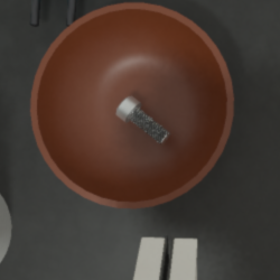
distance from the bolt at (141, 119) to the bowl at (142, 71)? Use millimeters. 27 millimeters.
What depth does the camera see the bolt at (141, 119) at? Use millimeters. 218 millimeters.
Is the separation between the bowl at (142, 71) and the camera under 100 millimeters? No.
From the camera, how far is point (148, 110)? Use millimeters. 227 millimeters.
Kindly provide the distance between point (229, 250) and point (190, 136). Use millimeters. 61 millimeters.
